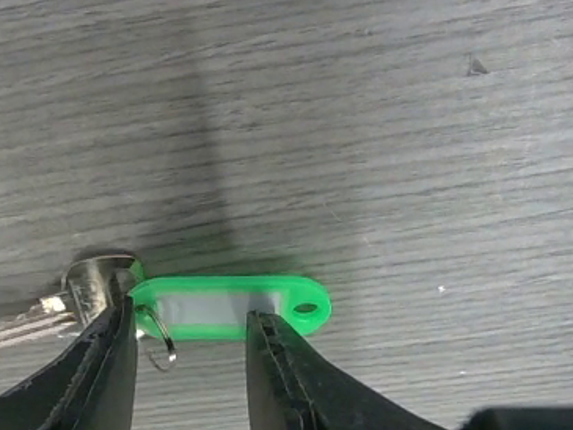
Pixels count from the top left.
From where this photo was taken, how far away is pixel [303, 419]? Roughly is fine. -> 0.08 m
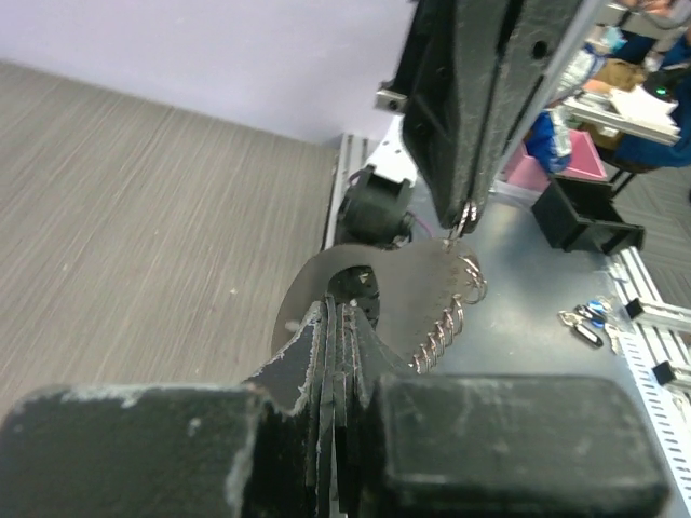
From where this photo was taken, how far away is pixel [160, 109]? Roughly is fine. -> 0.72 m
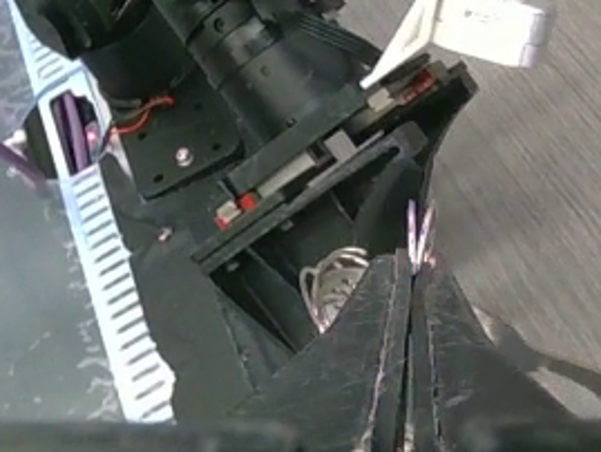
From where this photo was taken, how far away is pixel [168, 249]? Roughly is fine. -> 0.53 m
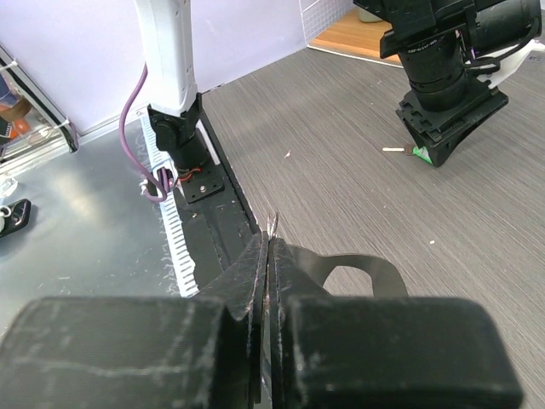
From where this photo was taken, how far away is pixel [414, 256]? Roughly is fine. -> 0.42 m
